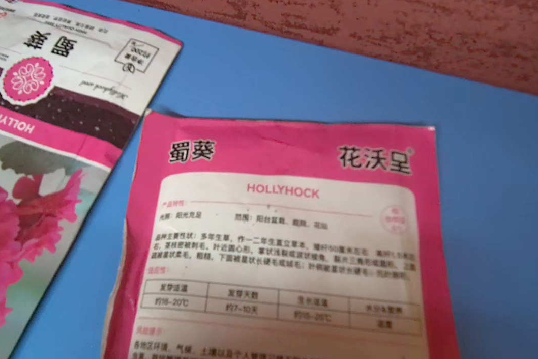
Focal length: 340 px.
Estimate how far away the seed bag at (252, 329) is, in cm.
10.6
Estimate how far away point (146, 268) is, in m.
0.115
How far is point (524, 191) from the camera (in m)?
0.121
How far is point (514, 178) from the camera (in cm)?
12.3
